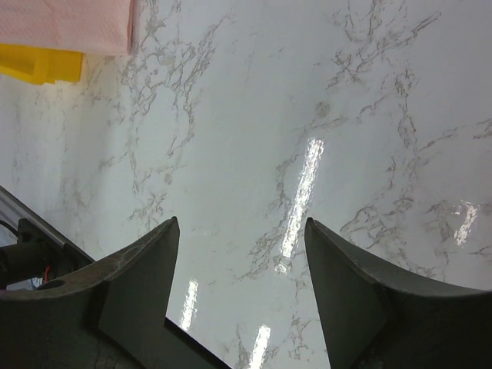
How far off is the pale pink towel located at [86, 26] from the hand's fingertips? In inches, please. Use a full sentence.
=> Distance from the claw tips to the pale pink towel is estimated at 14.0in.
